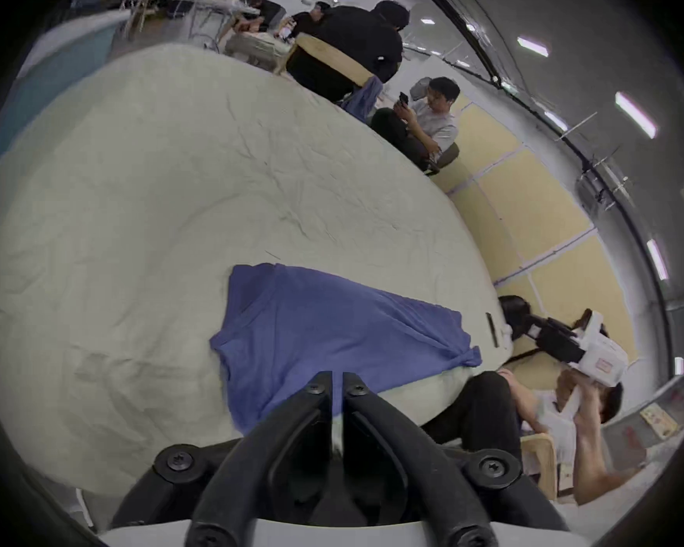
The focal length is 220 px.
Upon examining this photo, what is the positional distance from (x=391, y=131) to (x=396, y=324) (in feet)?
5.155

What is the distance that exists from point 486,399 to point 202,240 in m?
0.619

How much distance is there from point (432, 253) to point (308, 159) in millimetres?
453

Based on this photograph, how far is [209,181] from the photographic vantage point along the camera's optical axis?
253mm

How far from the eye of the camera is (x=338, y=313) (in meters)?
0.254

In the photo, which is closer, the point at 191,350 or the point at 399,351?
the point at 191,350

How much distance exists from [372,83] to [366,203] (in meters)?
0.832

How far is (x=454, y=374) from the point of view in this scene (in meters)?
0.443

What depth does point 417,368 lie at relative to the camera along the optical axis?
0.331m

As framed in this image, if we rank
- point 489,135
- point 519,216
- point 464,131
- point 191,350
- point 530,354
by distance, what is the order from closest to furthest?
1. point 191,350
2. point 530,354
3. point 519,216
4. point 489,135
5. point 464,131

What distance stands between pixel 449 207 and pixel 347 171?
3.356 ft

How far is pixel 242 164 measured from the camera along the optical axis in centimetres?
30.7

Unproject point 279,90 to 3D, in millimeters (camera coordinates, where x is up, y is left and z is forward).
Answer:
(594, 203, 535)

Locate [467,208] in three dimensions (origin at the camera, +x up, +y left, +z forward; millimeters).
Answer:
(583, -1128, 1722)

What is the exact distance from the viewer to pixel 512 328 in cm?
109.3

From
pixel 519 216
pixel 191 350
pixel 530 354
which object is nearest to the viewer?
pixel 191 350

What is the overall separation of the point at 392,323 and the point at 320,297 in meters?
0.119

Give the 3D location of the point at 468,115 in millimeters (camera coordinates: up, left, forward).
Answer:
(1806, -1432, 1819)

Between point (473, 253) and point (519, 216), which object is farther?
point (519, 216)

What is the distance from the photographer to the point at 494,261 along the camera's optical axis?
1.465m

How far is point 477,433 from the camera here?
1.130ft

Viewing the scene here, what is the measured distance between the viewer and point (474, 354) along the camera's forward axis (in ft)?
1.562

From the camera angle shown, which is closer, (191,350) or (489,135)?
(191,350)
